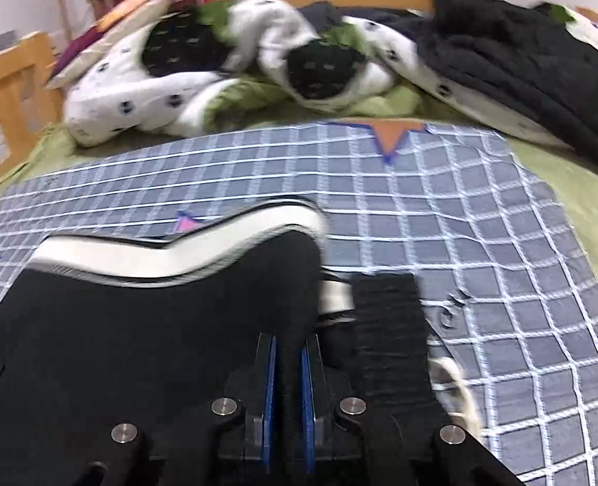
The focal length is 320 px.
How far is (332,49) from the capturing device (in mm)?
484

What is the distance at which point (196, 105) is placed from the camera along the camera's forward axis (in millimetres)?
502

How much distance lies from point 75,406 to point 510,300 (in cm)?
33.6

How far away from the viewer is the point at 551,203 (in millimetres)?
288

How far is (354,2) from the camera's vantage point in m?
0.726

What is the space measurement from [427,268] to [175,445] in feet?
0.859

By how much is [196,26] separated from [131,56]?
5.38 inches

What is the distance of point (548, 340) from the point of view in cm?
19.8

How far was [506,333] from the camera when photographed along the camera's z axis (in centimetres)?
21.3

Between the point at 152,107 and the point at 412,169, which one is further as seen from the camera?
the point at 152,107

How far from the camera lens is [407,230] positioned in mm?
315

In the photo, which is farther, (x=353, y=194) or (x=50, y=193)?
(x=50, y=193)

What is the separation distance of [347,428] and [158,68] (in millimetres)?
601

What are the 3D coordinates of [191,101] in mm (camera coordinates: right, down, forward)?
(-184, -249, 506)

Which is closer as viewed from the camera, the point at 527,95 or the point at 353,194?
the point at 353,194

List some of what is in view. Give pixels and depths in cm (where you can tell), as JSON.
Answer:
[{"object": "ribbed black strip", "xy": [389, 323]}, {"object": "blanket", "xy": [518, 296], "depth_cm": 23.7}, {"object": "pants", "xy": [135, 323]}]

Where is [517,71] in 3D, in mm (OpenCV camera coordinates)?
(399, -318, 427)

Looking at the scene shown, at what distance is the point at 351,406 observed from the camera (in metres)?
0.075
